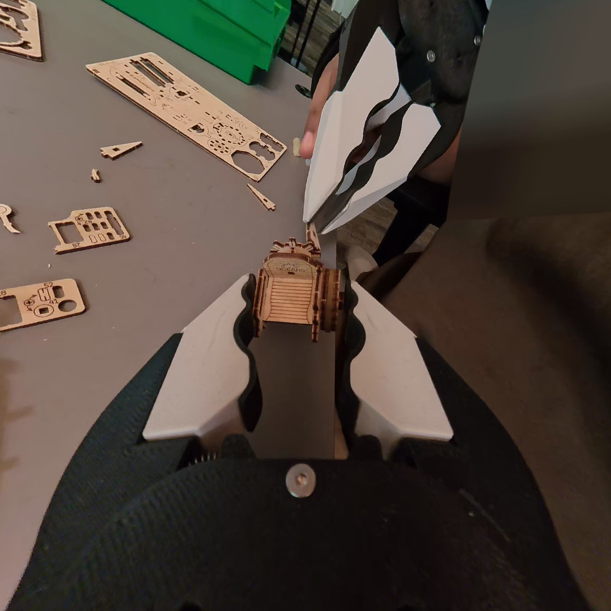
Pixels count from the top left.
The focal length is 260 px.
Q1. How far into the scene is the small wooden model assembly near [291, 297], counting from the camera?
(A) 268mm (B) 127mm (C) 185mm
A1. (B) 127mm

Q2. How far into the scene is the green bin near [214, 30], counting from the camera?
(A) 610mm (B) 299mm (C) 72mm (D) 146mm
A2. (B) 299mm

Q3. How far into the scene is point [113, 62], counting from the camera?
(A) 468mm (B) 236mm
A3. (B) 236mm

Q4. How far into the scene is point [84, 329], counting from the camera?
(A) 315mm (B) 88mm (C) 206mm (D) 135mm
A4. (D) 135mm

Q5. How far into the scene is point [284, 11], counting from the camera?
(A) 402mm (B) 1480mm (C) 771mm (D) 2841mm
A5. (A) 402mm

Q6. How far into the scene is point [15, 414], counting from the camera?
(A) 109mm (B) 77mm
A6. (A) 109mm

